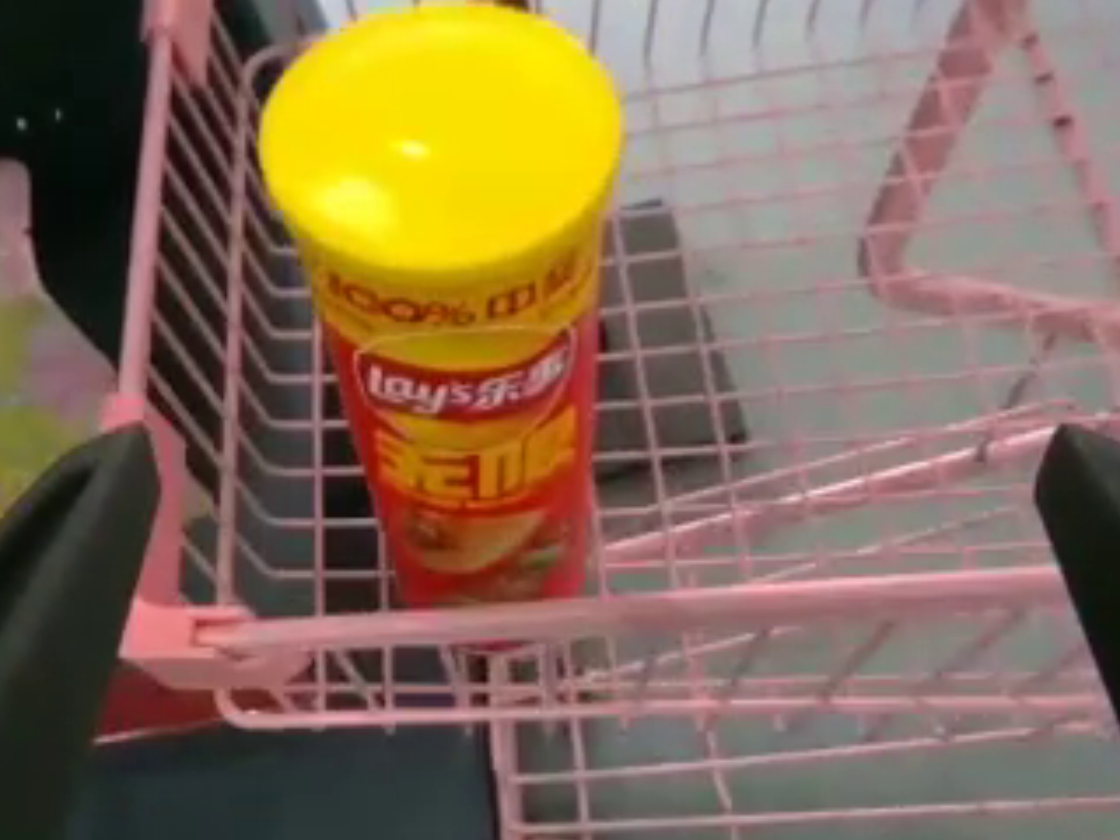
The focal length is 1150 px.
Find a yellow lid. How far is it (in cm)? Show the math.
Location: (442, 124)
Endpoints: (260, 141), (621, 141)
Apparent size = 621 - 260 = 361 px
Real size ≈ 7.2 cm
Distance from the camera = focal length · real size / apparent size = 1150 · 7.2 / 361 = 22.9 cm
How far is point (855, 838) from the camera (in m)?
0.90
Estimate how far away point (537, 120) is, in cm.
22.9
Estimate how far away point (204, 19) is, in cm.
43.5
